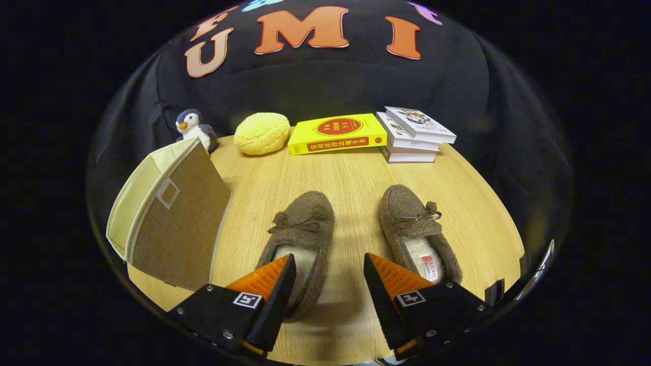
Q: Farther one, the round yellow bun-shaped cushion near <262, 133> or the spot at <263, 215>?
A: Farther: the round yellow bun-shaped cushion near <262, 133>
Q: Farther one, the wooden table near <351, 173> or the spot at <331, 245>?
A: Farther: the wooden table near <351, 173>
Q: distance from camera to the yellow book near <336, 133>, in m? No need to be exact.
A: The camera is 0.44 meters from the yellow book near <336, 133>.
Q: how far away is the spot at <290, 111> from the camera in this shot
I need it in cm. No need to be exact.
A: Around 63 centimeters.
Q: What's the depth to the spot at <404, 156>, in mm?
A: 423 millimeters, roughly.
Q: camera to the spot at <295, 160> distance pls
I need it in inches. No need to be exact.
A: About 17 inches from the camera.
